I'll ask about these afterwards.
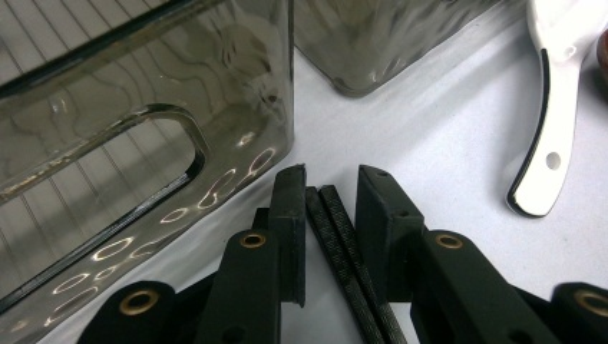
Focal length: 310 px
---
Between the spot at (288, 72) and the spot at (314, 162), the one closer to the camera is the spot at (288, 72).
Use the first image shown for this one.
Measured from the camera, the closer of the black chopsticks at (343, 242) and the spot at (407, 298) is the spot at (407, 298).
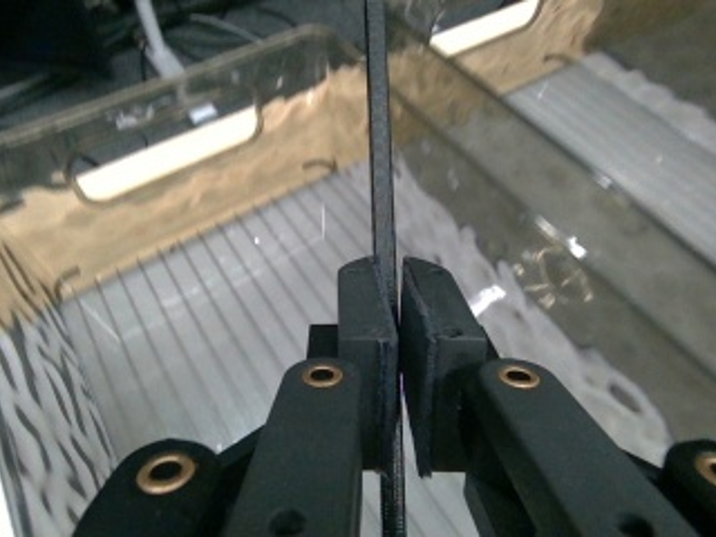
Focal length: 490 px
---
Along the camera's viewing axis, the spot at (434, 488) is 174 mm out.
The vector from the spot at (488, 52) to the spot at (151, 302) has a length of 233 mm.
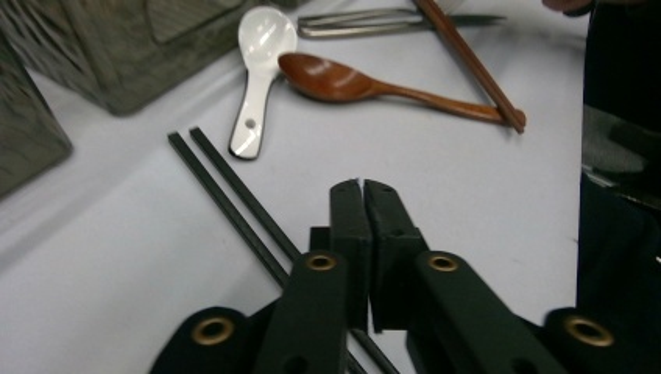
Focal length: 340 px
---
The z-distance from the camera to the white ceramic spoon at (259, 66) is 227 mm.
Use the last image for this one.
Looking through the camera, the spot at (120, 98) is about 190 mm away.
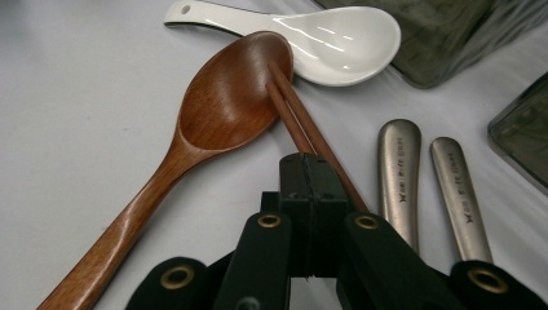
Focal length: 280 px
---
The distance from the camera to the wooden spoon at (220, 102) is 120 mm.
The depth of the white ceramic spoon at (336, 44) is 131 mm.
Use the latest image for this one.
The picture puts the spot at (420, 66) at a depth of 126 mm.
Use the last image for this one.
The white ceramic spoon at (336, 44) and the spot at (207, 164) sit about 82 mm from each other.
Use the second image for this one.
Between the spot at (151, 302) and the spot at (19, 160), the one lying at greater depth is the spot at (151, 302).
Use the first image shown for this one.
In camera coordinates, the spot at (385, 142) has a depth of 126 mm.
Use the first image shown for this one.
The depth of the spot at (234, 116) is 80 mm.
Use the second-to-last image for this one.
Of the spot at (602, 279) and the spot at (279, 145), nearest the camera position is the spot at (279, 145).
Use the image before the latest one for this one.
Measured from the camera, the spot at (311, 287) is 63 mm away.
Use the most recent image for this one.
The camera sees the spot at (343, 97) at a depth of 135 mm.
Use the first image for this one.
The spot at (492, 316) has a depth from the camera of 47 mm.
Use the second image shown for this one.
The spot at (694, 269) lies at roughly 145 mm from the camera.
